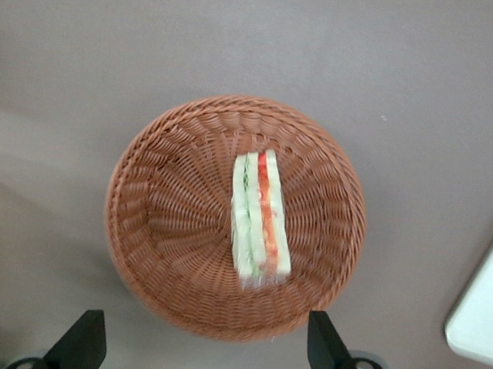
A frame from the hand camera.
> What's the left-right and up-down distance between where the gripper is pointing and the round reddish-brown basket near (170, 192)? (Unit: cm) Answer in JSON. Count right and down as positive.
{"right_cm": -6.6, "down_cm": -2.4}
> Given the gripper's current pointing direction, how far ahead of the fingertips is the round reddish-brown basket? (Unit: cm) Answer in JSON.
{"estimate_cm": 27.3}
